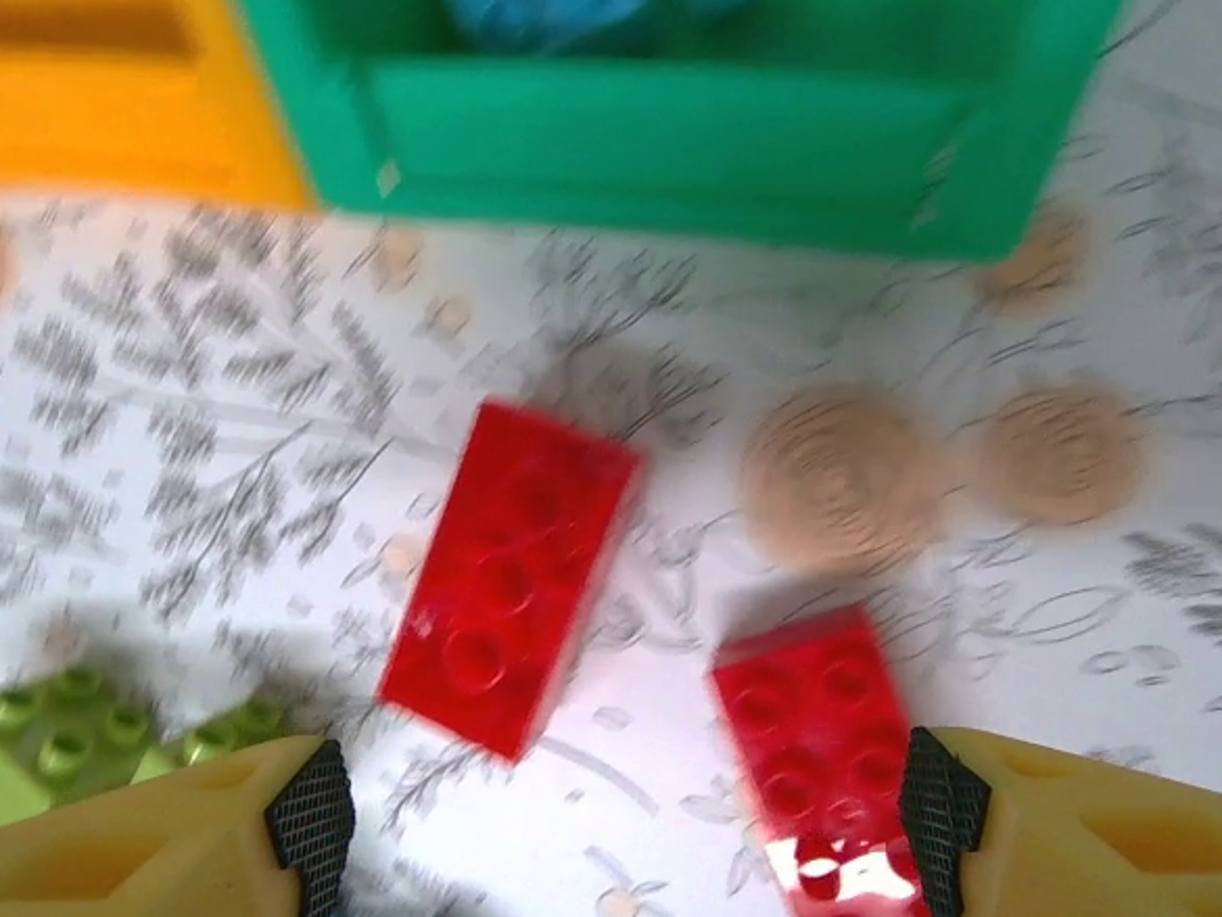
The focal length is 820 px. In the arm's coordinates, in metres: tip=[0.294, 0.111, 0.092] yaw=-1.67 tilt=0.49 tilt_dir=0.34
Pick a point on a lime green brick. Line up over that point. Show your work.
Lime green brick: pixel (255, 721)
Where the gripper would land: (705, 631)
Offset right in the picture ≈ -0.099 m
Offset up in the picture ≈ -0.020 m
Picture right, in the arm's axes = (cos(yaw), sin(yaw)) = (cos(-1.67), sin(-1.67)) = (-0.099, -0.995)
Picture up, in the arm's axes = (-sin(yaw), cos(yaw)) = (0.995, -0.099)
Move = offset right × picture right + offset up × picture up = -0.099 × (-0.099, -0.995) + (-0.020) × (0.995, -0.099) = (-0.010, 0.100) m
New position = tip + move = (0.294, 0.111) + (-0.010, 0.100) = (0.284, 0.211) m
Length of the move = √((-0.010)² + 0.100²) = 0.100 m
Lined up to begin with (within 0.02 m)? 0.100 ≥ 0.02, so no
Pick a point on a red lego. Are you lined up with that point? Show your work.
Red lego: pixel (529, 533)
Where the gripper would land: (705, 631)
Offset right in the picture ≈ -0.030 m
Offset up in the picture ≈ 0.022 m
Picture right, in the arm's axes = (cos(yaw), sin(yaw)) = (cos(-1.67), sin(-1.67)) = (-0.099, -0.995)
Picture up, in the arm's axes = (-sin(yaw), cos(yaw)) = (0.995, -0.099)
Move = offset right × picture right + offset up × picture up = -0.030 × (-0.099, -0.995) + 0.022 × (0.995, -0.099) = (0.025, 0.028) m
New position = tip + move = (0.294, 0.111) + (0.025, 0.028) = (0.319, 0.139) m
Length of the move = √(0.025² + 0.028²) = 0.038 m
Lined up (within 0.02 m)? 0.038 ≥ 0.02, so no
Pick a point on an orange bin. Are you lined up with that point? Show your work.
Orange bin: pixel (92, 72)
Where the gripper would land: (705, 631)
Offset right in the picture ≈ -0.101 m
Offset up in the picture ≈ 0.107 m
Picture right, in the arm's axes = (cos(yaw), sin(yaw)) = (cos(-1.67), sin(-1.67)) = (-0.099, -0.995)
Picture up, in the arm's axes = (-sin(yaw), cos(yaw)) = (0.995, -0.099)
Move = offset right × picture right + offset up × picture up = -0.101 × (-0.099, -0.995) + 0.107 × (0.995, -0.099) = (0.116, 0.090) m
New position = tip + move = (0.294, 0.111) + (0.116, 0.090) = (0.410, 0.201) m
Length of the move = √(0.116² + 0.090²) = 0.147 m
Lined up (within 0.02 m)? 0.147 ≥ 0.02, so no
